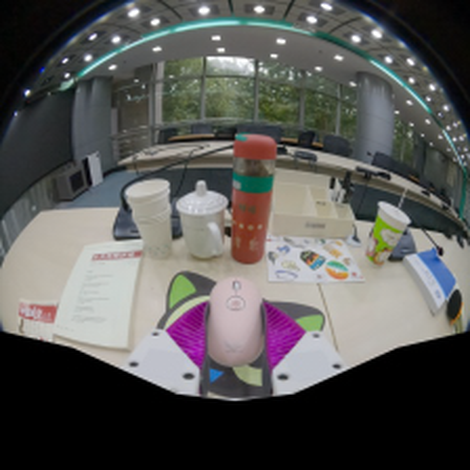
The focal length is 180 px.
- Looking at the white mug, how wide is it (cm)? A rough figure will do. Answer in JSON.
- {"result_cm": 7}
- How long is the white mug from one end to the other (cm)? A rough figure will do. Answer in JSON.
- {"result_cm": 13}
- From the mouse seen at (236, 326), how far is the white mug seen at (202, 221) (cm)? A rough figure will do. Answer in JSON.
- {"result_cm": 19}
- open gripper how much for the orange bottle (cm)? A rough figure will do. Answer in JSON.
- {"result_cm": 6}
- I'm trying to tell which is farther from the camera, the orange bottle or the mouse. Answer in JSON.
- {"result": "orange bottle"}
